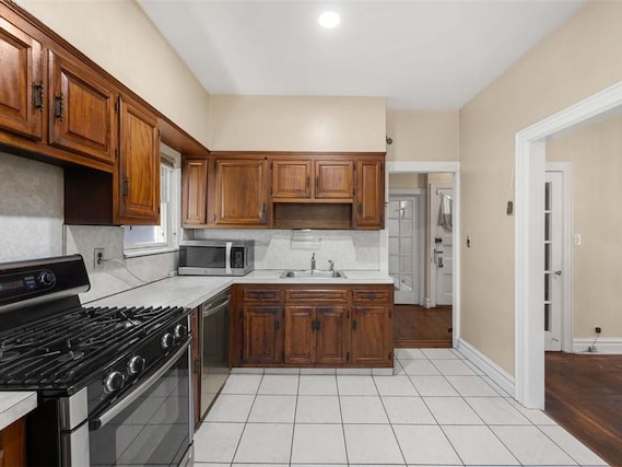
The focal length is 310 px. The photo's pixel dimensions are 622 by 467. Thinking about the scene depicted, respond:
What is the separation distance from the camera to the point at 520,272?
249cm

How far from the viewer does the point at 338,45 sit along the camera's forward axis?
2410 millimetres

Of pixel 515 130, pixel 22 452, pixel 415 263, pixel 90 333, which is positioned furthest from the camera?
pixel 415 263

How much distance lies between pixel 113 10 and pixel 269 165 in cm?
177

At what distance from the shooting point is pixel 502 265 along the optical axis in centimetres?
278

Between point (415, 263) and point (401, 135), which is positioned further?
point (415, 263)

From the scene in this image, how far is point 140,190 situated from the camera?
6.52 ft

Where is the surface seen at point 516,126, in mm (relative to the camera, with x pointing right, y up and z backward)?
(1721, 895, -2592)

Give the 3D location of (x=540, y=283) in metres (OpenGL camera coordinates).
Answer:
(1.80, -0.39, -2.42)

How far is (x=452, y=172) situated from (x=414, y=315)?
8.11 ft

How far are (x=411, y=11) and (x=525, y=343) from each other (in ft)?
8.44

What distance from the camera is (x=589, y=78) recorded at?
1904 millimetres

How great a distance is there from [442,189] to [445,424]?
422cm

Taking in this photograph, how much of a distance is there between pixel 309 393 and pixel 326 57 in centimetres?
282

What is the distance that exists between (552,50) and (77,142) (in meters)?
3.02

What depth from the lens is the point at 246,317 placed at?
3001 mm

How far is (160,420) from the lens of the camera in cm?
148

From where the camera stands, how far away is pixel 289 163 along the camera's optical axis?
3.32m

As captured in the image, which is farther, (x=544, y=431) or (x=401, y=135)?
(x=401, y=135)

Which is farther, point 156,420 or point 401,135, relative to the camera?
point 401,135

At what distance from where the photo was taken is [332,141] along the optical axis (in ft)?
11.0

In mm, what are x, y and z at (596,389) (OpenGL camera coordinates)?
(2496, -1366, -2695)

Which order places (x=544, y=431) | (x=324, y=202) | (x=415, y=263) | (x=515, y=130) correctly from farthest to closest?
1. (x=415, y=263)
2. (x=324, y=202)
3. (x=515, y=130)
4. (x=544, y=431)
